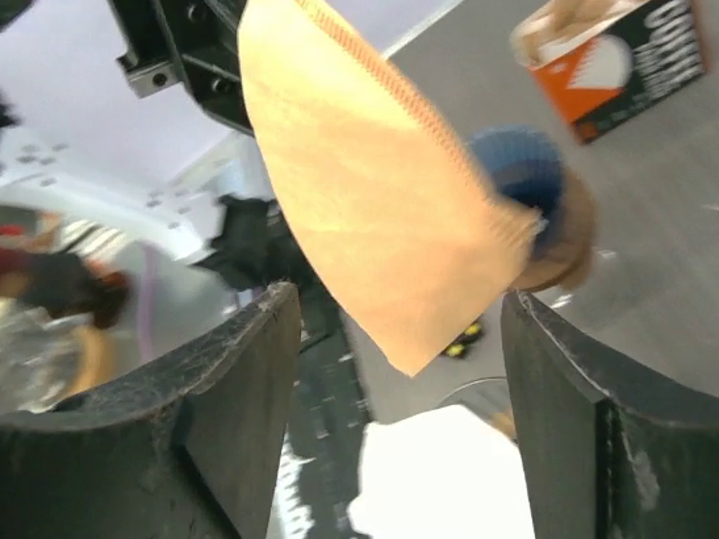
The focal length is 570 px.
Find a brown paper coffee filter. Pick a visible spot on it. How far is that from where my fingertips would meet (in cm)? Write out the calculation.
Where the fingertips would meet: pixel (399, 299), depth ≈ 14.9 cm
Brown paper coffee filter: pixel (412, 237), depth ≈ 18.0 cm
Ahead = object depth - fingertip depth = 18.0 - 14.9 = 3.1 cm
Right of the fingertips ≈ 0.3 cm
Down from the fingertips ≈ -1.6 cm
Total distance = sqrt(ahead^2 + right^2 + down^2) = sqrt(3.1^2 + 0.3^2 + (-1.6)^2) = 3.5 cm
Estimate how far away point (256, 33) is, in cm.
17.1
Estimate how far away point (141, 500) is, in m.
0.061
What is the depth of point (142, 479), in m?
0.061
